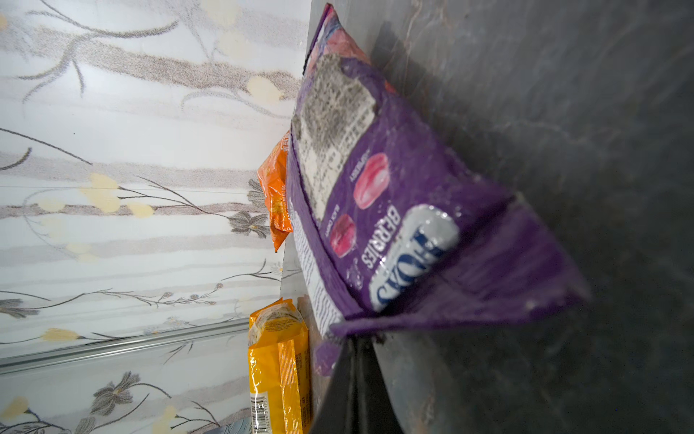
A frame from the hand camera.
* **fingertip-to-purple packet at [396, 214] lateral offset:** 0.011 m right
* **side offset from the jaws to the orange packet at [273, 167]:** 0.106 m left
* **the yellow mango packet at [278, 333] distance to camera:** 0.291 m
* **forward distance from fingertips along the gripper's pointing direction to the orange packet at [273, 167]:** 0.246 m
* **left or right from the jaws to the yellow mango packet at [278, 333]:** Left
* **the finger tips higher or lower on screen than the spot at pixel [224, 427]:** Higher
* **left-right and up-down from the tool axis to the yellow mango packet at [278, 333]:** 0.090 m left; 0.164 m down
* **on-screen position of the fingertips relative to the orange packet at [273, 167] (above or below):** Below
